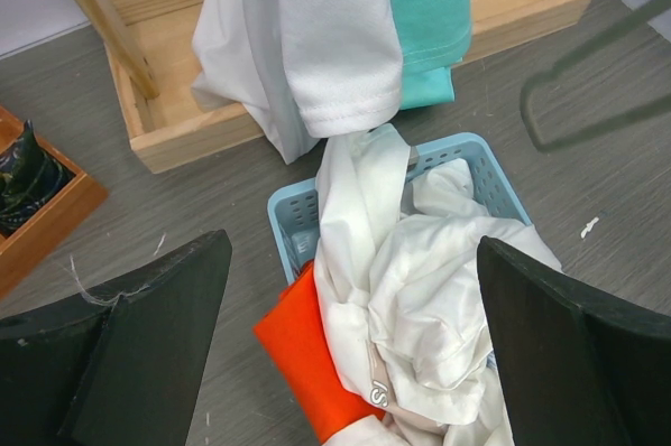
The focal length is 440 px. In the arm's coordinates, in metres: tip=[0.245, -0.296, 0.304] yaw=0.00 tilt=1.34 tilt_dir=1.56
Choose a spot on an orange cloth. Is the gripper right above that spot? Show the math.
Orange cloth: at (290, 332)
Going straight down, the gripper lands at: (348, 329)
Gap right in the image ~ -0.041 m
Gap up in the image ~ -0.003 m
Image right, in the arm's axes = (cos(yaw), sin(yaw)) = (cos(0.00), sin(0.00)) = (1.000, 0.000)
Image up, in the arm's axes = (-sin(yaw), cos(yaw)) = (0.000, 1.000)
Move = gap right * image right + gap up * image up = -0.041 * (1.000, 0.000) + (-0.003) * (0.000, 1.000) = (-0.041, -0.003) m
Target = tip + move = (0.245, -0.296) + (-0.041, -0.003) = (0.204, -0.299) m
Length of the move = sqrt((-0.041)**2 + (-0.003)**2) = 0.041 m
Lined up (within 0.02 m)? 0.041 >= 0.02, so no
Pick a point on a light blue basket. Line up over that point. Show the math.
Light blue basket: at (293, 208)
Going straight down, the gripper lands at: (348, 329)
Gap right in the image ~ -0.052 m
Gap up in the image ~ 0.114 m
Image right, in the arm's axes = (cos(yaw), sin(yaw)) = (cos(0.00), sin(0.00)) = (1.000, 0.000)
Image up, in the arm's axes = (-sin(yaw), cos(yaw)) = (0.000, 1.000)
Move = gap right * image right + gap up * image up = -0.052 * (1.000, 0.000) + 0.114 * (0.000, 1.000) = (-0.052, 0.114) m
Target = tip + move = (0.245, -0.296) + (-0.052, 0.114) = (0.193, -0.182) m
Length of the move = sqrt((-0.052)**2 + 0.114**2) = 0.125 m
Lined up to begin with (within 0.02 m)? 0.125 >= 0.02, so no
